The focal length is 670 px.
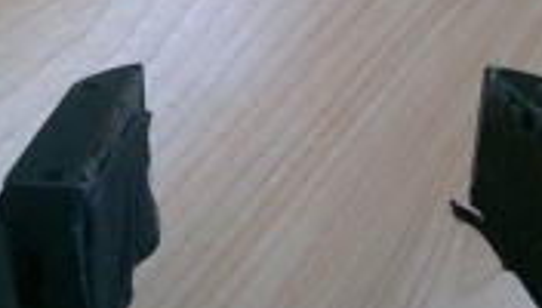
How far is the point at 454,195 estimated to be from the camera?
204mm

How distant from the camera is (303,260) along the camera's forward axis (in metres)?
0.182

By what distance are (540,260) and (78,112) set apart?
0.063 meters

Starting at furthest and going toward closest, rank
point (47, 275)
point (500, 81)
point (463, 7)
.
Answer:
point (463, 7), point (500, 81), point (47, 275)

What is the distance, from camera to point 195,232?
174mm

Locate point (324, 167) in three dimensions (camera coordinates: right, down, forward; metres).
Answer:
(0.015, 0.004, 0.193)

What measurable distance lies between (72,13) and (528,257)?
139 millimetres

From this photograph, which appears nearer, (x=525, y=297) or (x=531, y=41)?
(x=525, y=297)

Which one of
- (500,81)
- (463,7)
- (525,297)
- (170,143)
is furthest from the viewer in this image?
(463,7)

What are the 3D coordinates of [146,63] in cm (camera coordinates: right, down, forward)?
(-3.5, -2.6, 18.5)

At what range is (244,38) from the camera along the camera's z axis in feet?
0.650

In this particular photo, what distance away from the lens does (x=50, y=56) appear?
176 millimetres

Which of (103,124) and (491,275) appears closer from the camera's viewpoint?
(103,124)

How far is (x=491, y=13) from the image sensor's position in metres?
0.234

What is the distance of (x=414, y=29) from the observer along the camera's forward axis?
220 millimetres

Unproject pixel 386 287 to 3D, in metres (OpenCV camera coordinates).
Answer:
(0.031, 0.036, 0.187)

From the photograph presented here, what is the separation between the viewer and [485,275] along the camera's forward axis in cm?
19.8

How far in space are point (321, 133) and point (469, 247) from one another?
0.055 m

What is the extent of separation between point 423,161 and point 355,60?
0.037 meters

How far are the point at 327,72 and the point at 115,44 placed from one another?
0.064m

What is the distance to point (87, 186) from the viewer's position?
73 mm

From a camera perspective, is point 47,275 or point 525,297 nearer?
point 47,275
